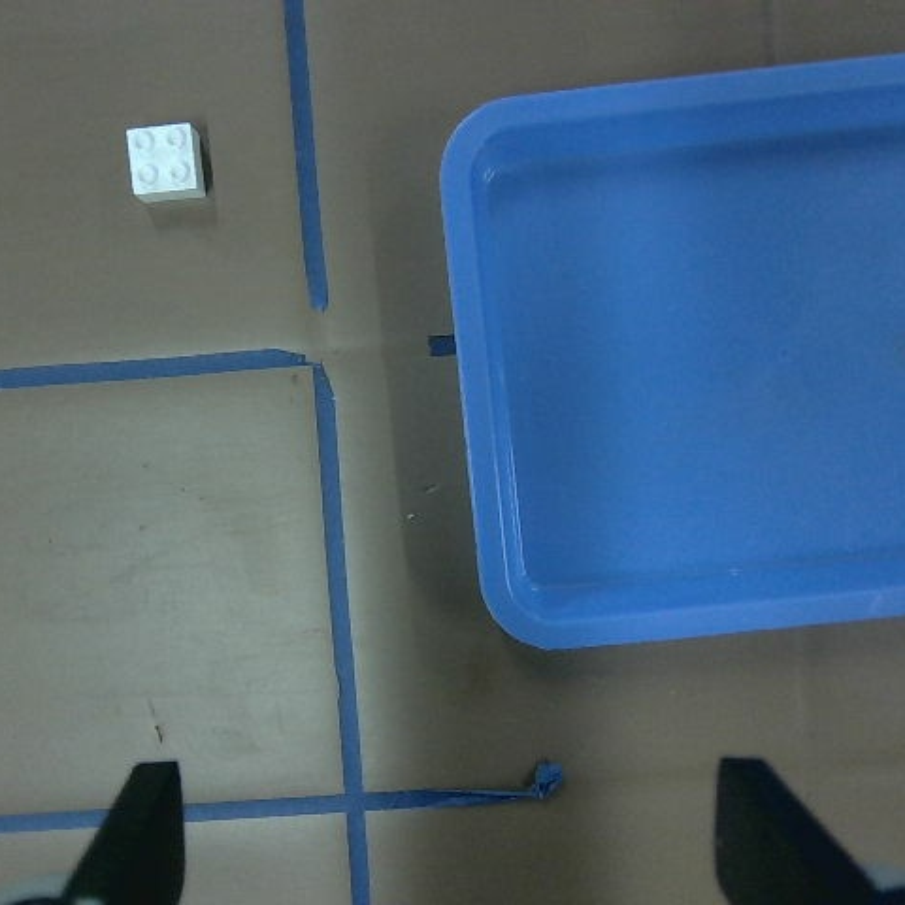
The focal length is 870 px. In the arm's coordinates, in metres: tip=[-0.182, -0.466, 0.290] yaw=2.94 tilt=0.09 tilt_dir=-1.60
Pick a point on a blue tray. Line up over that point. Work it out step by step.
Blue tray: at (717, 274)
Spot straight below the gripper: (423, 549)
Offset right in the image ≈ 0.152 m
Offset up in the image ≈ 0.138 m
Image right, in the arm's axes = (cos(yaw), sin(yaw)) = (cos(2.94), sin(2.94)) = (-0.980, 0.200)
Image up, in the arm's axes = (-sin(yaw), cos(yaw)) = (-0.200, -0.980)
Move = offset right · image right + offset up · image up = 0.152 · (-0.980, 0.200) + 0.138 · (-0.200, -0.980) = (-0.177, -0.105) m
Goal = tip + move = (-0.182, -0.466) + (-0.177, -0.105) = (-0.359, -0.571) m
Length of the move = √((-0.177)² + (-0.105)²) = 0.206 m
Lined up already (within 0.02 m)? 0.206 ≥ 0.02, so no
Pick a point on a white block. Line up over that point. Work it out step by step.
White block: at (164, 151)
Spot straight below the gripper: (423, 549)
Offset right in the image ≈ -0.123 m
Offset up in the image ≈ 0.202 m
Image right, in the arm's axes = (cos(yaw), sin(yaw)) = (cos(2.94), sin(2.94)) = (-0.980, 0.200)
Image up, in the arm's axes = (-sin(yaw), cos(yaw)) = (-0.200, -0.980)
Move = offset right · image right + offset up · image up = -0.123 · (-0.980, 0.200) + 0.202 · (-0.200, -0.980) = (0.080, -0.223) m
Goal = tip + move = (-0.182, -0.466) + (0.080, -0.223) = (-0.102, -0.689) m
Length of the move = √(0.080² + (-0.223)²) = 0.237 m
Lined up already (within 0.02 m)? 0.237 ≥ 0.02, so no
